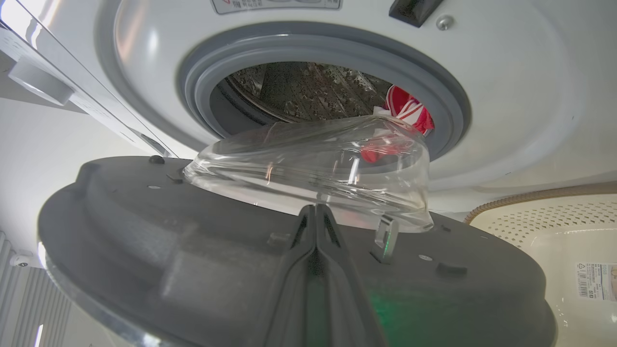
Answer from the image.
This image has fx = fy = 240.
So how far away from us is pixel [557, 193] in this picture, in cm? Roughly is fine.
33 cm
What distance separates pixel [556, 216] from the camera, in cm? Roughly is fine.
35 cm
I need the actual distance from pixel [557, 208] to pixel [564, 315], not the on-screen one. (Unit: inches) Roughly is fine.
6 in
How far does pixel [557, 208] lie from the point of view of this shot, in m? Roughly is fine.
0.34 m
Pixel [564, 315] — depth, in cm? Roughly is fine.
33 cm
